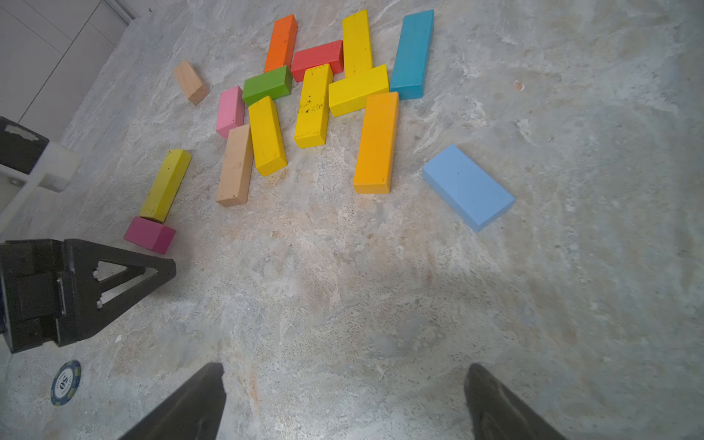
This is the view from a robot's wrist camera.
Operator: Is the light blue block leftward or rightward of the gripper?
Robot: Right.
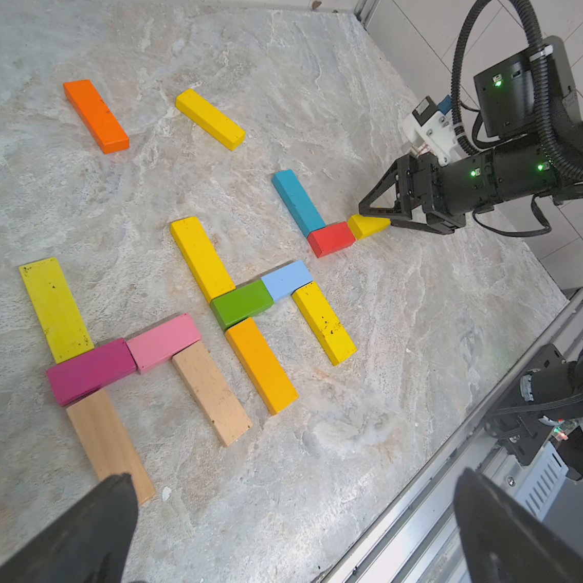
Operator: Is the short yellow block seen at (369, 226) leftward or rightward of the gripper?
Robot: Right.
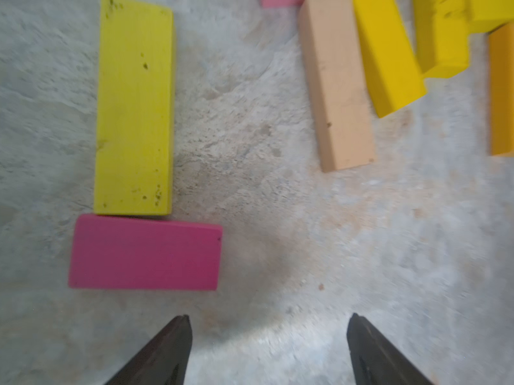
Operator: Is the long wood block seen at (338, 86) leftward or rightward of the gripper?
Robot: Right.
